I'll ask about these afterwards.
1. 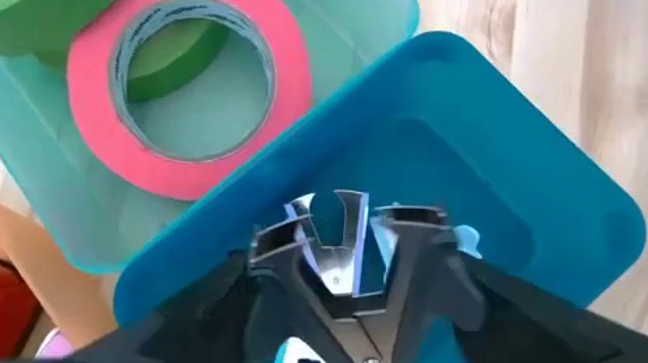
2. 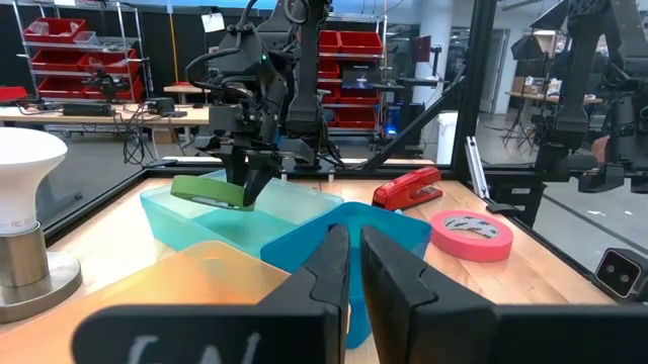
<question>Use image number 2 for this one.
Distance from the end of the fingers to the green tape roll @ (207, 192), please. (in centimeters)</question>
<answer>The fingertips are 35.3 cm from the green tape roll @ (207, 192).</answer>
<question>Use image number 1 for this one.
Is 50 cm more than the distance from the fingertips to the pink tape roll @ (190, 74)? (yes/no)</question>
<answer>Yes</answer>
